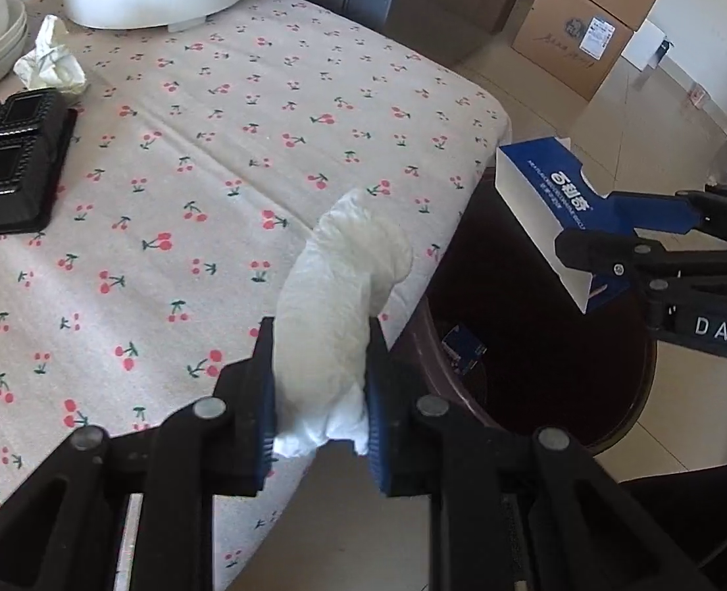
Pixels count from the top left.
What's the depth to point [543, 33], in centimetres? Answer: approximately 98.6 centimetres
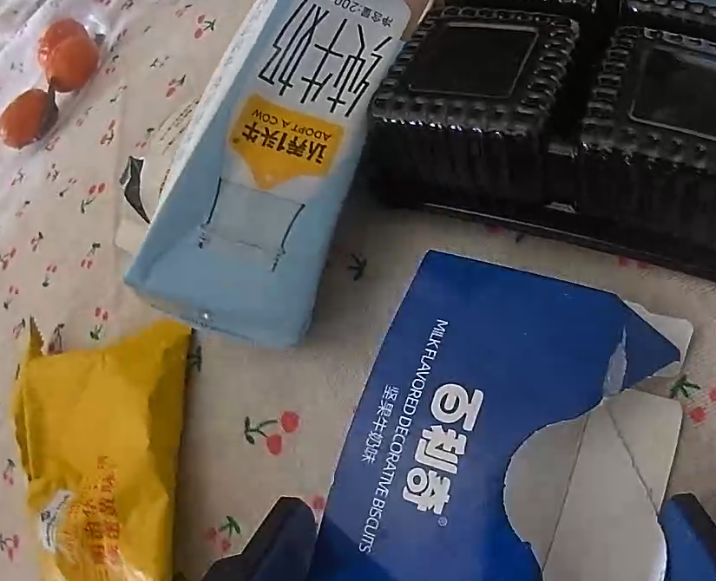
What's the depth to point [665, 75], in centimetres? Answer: approximately 10.0 centimetres
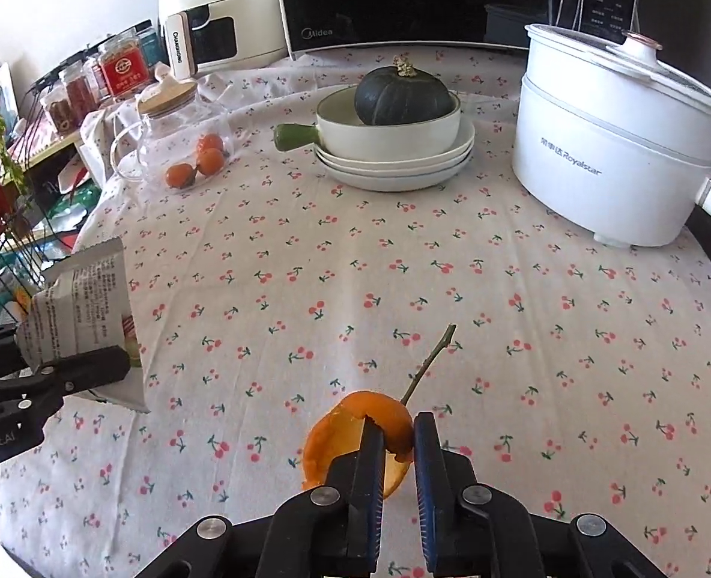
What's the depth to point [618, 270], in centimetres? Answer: approximately 27.3 centimetres
